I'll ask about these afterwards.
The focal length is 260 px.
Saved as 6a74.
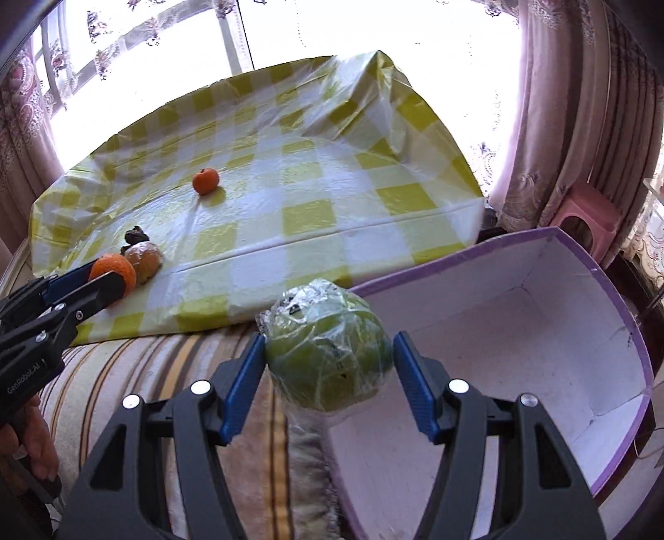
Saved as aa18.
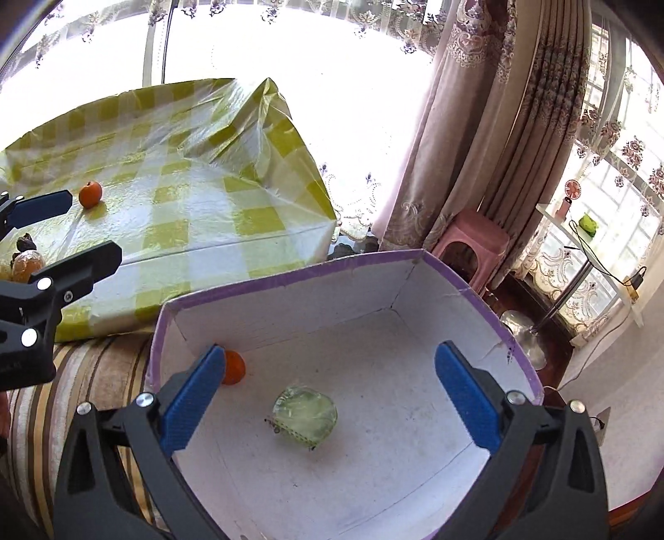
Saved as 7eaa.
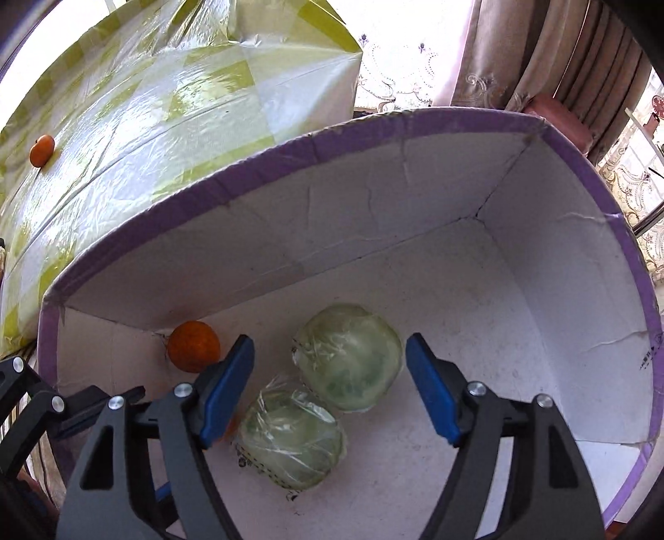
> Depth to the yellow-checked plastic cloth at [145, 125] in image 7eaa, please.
From the lens, the yellow-checked plastic cloth at [145, 125] in image 7eaa is about 0.11 metres away.
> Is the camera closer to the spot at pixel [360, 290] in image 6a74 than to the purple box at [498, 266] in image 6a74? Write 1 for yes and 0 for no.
1
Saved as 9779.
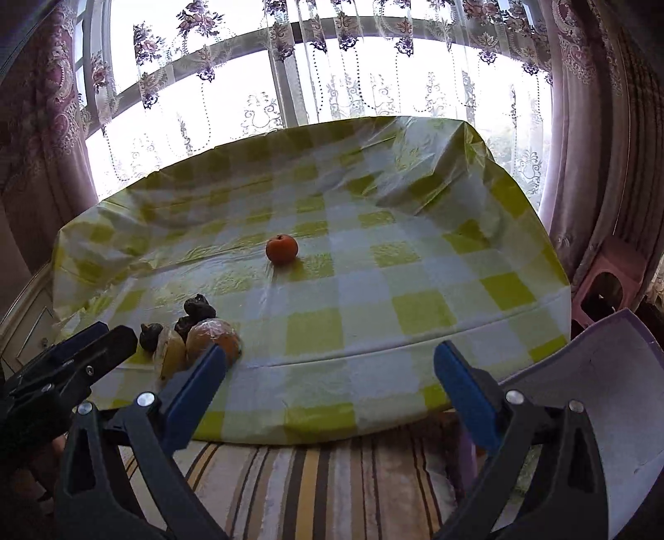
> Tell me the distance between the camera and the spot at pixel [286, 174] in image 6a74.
The distance between the lens and the spot at pixel [286, 174] in image 6a74 is 0.36 metres.
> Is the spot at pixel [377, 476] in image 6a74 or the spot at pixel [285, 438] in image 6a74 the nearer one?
In the comparison between the spot at pixel [377, 476] in image 6a74 and the spot at pixel [285, 438] in image 6a74, the closer to the camera is the spot at pixel [285, 438] in image 6a74.
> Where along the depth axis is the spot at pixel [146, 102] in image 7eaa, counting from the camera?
The z-distance from the camera to the spot at pixel [146, 102] in image 7eaa is 0.12 metres.
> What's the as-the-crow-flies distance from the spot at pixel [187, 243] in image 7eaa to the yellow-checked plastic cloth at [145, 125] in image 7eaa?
A string stretched from the spot at pixel [187, 243] in image 7eaa to the yellow-checked plastic cloth at [145, 125] in image 7eaa would measure 0.10 metres.
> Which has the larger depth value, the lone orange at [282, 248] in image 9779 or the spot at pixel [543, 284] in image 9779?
As for the lone orange at [282, 248] in image 9779 and the spot at pixel [543, 284] in image 9779, the farther away is the lone orange at [282, 248] in image 9779.
